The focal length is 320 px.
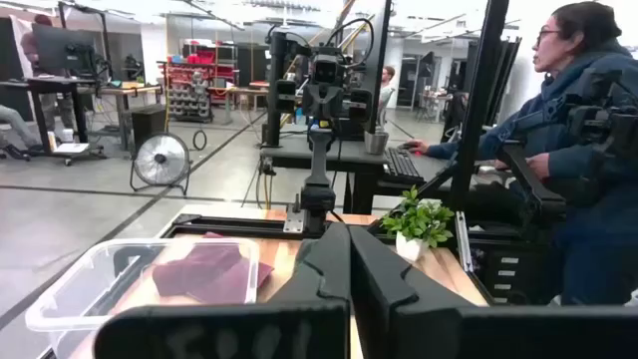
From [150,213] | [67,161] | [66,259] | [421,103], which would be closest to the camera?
[66,259]

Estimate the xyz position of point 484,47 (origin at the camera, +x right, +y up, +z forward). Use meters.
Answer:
(0.392, 0.325, 0.769)

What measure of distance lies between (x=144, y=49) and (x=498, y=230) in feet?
15.374

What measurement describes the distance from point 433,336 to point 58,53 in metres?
4.480

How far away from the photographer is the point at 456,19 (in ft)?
12.591

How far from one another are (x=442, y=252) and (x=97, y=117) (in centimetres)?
446.7

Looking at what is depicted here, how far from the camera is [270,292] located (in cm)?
64.7

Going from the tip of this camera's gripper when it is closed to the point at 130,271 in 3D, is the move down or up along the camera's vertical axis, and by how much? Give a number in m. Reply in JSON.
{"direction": "down", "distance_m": 0.122}

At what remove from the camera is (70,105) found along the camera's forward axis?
11.573ft

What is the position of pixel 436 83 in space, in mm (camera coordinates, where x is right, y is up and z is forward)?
(1488, 1293, 4183)

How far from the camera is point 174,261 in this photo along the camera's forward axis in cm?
51.6

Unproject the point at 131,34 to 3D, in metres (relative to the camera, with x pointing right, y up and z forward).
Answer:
(-2.422, 1.883, 4.055)

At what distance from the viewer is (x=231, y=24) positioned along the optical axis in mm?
4192

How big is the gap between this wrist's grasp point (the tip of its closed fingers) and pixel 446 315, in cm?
6.8

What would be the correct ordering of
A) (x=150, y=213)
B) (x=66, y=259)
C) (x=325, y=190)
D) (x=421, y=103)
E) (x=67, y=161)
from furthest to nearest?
(x=421, y=103), (x=67, y=161), (x=150, y=213), (x=66, y=259), (x=325, y=190)

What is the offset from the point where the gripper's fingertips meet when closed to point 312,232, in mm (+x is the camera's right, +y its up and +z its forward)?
(-34, -111, 727)

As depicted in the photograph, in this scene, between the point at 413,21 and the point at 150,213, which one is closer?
the point at 150,213

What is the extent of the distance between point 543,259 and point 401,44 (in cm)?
375.0

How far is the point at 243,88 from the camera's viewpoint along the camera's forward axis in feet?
14.927

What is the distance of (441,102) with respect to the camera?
13.848ft

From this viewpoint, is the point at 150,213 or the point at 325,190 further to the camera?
the point at 150,213

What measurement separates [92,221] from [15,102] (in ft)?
7.600

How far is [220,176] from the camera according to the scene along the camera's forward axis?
310.8 centimetres

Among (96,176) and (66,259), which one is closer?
(66,259)

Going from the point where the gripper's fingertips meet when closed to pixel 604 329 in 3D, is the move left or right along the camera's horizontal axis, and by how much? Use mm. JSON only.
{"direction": "right", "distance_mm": 23}

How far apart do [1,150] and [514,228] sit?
4505mm

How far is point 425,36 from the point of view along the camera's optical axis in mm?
3991
